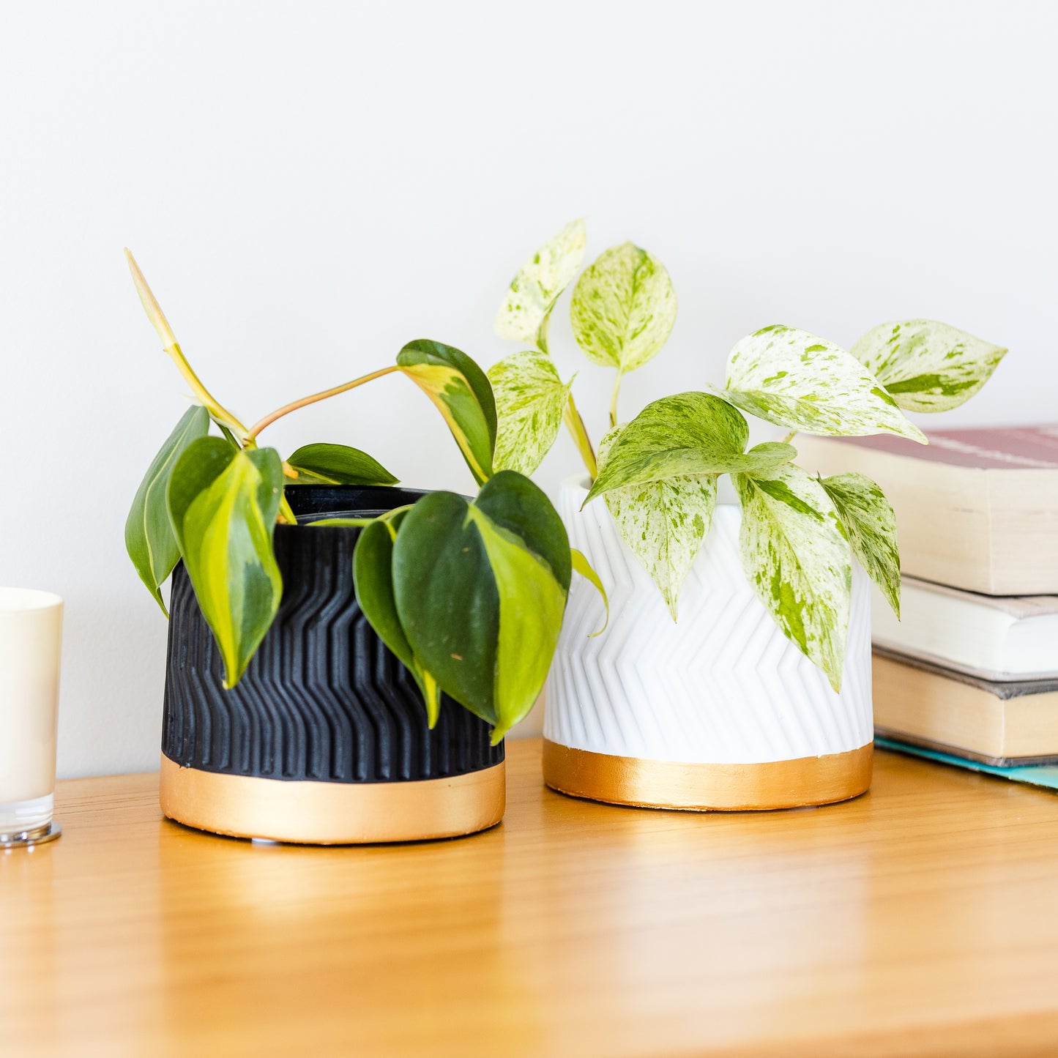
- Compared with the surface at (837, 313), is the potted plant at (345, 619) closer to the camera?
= yes
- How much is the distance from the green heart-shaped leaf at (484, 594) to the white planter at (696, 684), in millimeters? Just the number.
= 142
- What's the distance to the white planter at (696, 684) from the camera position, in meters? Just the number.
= 0.771
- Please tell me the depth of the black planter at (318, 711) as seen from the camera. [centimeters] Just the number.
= 70.5
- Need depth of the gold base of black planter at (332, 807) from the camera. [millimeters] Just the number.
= 708
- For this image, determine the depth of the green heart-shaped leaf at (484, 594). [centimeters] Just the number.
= 66.2
